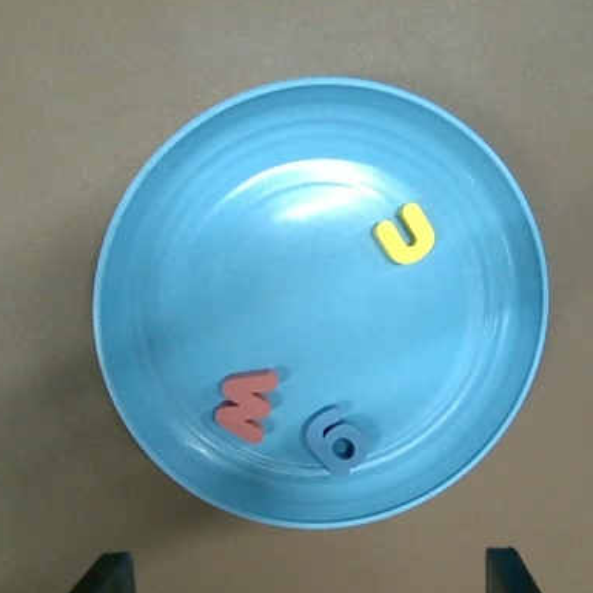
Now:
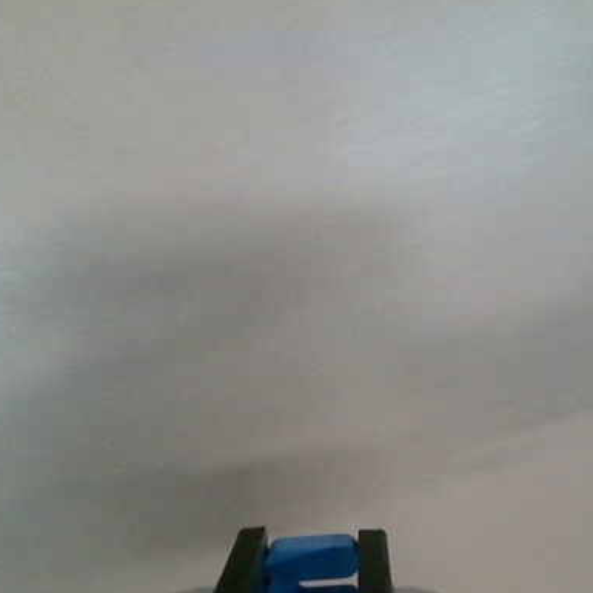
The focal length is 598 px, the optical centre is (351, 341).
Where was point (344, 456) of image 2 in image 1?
out of view
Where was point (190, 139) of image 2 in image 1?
out of view
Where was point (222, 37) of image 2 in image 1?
out of view
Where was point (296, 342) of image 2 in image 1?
out of view
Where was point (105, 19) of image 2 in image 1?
out of view
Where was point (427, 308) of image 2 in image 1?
out of view
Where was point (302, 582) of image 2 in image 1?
moved
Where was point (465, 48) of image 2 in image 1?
out of view
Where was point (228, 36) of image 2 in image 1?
out of view
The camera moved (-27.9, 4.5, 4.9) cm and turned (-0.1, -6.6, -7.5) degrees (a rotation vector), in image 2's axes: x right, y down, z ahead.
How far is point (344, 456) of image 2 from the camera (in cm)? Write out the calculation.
In image 1: out of view, so can't triangulate
Estimated depth ≈ 24.9 cm
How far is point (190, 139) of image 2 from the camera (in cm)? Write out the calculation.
In image 1: out of view, so can't triangulate
Estimated depth ≈ 21.7 cm
